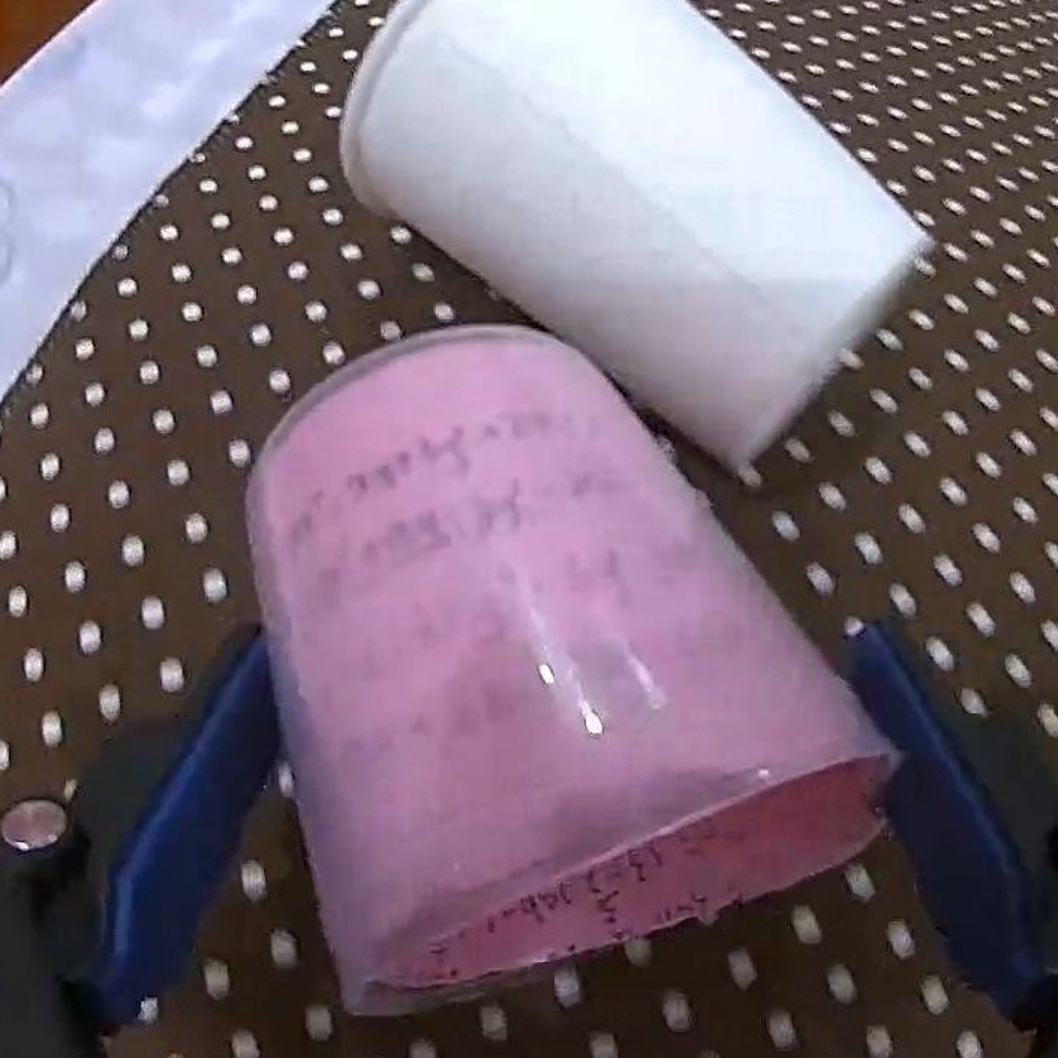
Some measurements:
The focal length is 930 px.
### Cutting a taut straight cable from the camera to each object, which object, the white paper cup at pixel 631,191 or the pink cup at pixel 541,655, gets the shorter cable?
The pink cup.

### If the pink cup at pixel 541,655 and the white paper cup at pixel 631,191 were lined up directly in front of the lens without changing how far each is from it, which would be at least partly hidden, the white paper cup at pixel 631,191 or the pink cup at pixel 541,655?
The white paper cup.

